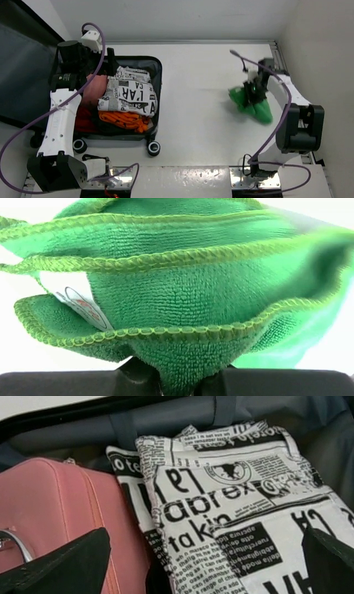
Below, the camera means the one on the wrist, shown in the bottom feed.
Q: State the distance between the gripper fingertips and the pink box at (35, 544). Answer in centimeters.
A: 18.0
